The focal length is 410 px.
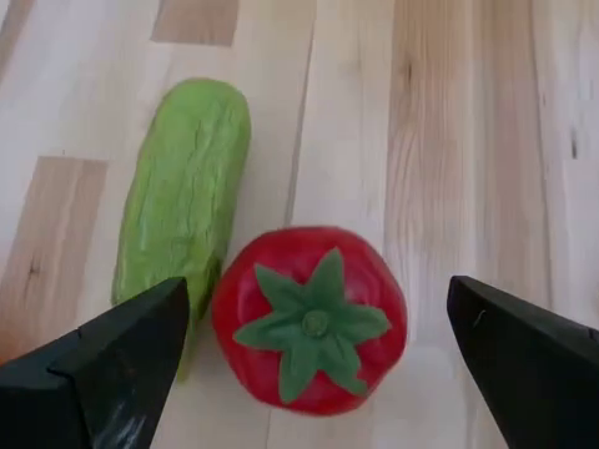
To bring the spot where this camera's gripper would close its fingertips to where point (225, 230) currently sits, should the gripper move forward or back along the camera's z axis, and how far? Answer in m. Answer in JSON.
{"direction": "forward", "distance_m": 0.061}

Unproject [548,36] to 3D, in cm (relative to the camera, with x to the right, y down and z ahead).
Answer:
(13.7, -10.3, 22.9)

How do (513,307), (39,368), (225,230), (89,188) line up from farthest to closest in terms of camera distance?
(89,188), (225,230), (513,307), (39,368)

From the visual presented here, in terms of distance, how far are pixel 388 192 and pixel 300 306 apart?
0.099 meters

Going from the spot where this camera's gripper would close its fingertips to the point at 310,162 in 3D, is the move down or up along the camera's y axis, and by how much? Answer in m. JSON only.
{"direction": "up", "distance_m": 0.050}

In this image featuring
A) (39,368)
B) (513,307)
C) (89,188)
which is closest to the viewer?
(39,368)

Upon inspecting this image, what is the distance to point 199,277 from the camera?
148 millimetres

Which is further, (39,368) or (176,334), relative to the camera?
(176,334)

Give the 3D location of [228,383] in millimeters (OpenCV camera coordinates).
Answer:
(-31, 69, 174)

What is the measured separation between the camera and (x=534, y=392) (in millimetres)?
78

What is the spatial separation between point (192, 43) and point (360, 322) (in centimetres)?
18.3

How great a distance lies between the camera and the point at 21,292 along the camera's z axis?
0.600 feet

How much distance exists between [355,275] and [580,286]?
0.130 metres

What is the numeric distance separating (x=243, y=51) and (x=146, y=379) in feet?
0.623

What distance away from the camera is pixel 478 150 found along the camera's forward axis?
208mm

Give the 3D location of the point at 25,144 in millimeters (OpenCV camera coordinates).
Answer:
(-143, -42, 204)

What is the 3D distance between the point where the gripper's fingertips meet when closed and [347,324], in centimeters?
1.7

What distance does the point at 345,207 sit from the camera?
19.8 cm

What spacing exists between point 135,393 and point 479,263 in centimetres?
16.4

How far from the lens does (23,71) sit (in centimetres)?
21.6

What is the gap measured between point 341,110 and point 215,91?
0.067 meters

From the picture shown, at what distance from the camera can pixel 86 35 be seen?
22.3 cm

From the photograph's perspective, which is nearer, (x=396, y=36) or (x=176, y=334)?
(x=176, y=334)

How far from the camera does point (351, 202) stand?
0.199 metres

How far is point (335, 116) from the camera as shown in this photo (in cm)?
21.2

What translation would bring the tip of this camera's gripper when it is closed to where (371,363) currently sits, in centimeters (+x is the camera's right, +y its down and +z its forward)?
(1.6, 2.3, 1.5)

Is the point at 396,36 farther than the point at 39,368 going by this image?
Yes
